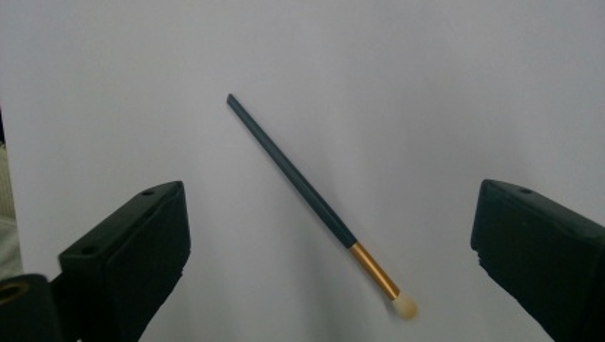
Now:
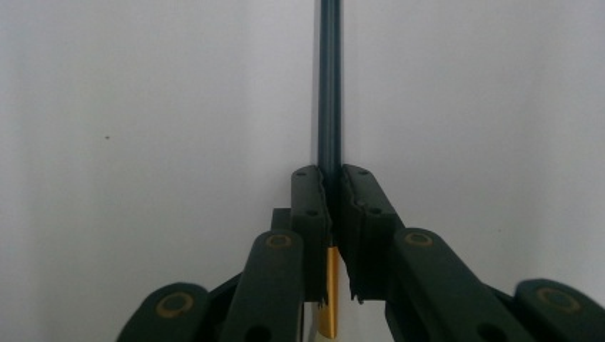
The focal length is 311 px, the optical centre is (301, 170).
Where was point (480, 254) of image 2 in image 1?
[421, 242]
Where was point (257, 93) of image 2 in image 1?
[253, 181]
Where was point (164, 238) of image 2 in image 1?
[214, 290]
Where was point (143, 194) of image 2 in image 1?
[195, 263]
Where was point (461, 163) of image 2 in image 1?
[386, 188]
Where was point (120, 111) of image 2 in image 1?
hidden
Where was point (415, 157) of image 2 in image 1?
[358, 192]
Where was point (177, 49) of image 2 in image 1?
[202, 168]
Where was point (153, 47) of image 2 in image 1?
[188, 171]
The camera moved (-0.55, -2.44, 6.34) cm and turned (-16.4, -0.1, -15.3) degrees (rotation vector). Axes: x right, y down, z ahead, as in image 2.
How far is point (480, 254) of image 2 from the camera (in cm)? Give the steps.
Match in image 1: (421, 242)
Lens distortion: small
With the camera's turn undone = (421, 242) rotated by (16.4, 0.1, 15.3) degrees = (406, 181)
Shift in x = 406 - 480 = -74 px
Pixels from centre = 406 - 301 = 105 px
Depth = (focal length * move right - pixels from centre * move ahead) / shift = (311 * (-0.55) - 105 * 6.34) / (-74) = (-171.05 - 665.7) / (-74) = -836.75 / (-74) = 11.3 cm
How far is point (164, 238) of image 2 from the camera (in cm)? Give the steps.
Match in image 1: (214, 290)
Lens distortion: small
With the camera's turn undone = (214, 290) rotated by (16.4, 0.1, 15.3) degrees = (204, 171)
Shift in y = 171 - 238 = -67 px
Pixels from centre = 171 - 170 = 1 px
Depth = (focal length * move down - pixels from centre * move ahead) / shift = (311 * (-2.44) - 1 * 6.34) / (-67) = (-758.84 - 6.34) / (-67) = -765.18 / (-67) = 11.4 cm
